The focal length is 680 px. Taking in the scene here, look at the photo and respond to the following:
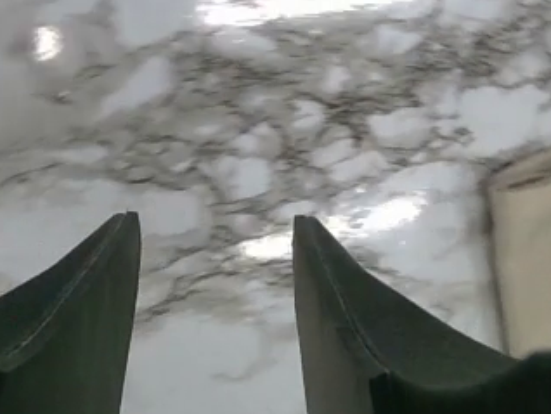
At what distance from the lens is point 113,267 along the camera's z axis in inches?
4.50

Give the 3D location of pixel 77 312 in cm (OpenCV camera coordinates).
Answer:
(-2.7, 1.4, 9.2)

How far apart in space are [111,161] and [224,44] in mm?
79

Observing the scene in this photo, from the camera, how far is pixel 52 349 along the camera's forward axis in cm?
8.1

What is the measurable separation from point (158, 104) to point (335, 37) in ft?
0.327

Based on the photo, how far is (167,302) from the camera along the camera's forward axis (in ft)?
1.138

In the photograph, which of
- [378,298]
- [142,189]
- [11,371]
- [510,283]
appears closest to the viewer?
[11,371]

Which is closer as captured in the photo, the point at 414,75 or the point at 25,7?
the point at 25,7

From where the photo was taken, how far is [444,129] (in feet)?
1.268

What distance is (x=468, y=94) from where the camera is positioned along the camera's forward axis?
0.388 meters

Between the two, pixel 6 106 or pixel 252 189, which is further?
pixel 252 189

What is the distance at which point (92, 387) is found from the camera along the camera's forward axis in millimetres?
101

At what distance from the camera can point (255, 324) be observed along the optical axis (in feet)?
1.208

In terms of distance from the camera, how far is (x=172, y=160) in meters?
0.331

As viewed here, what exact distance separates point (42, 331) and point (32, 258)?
0.249m

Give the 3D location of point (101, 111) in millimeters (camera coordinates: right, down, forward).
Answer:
(-82, -45, 313)

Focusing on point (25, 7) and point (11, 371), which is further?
point (25, 7)

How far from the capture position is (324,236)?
130 mm

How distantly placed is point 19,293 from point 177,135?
0.237 metres

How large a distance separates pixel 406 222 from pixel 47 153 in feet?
0.655

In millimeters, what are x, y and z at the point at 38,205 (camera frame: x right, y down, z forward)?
(-110, -1, 312)

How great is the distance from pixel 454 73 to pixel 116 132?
0.628 ft

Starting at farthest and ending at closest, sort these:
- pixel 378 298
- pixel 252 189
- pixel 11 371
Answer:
pixel 252 189, pixel 378 298, pixel 11 371
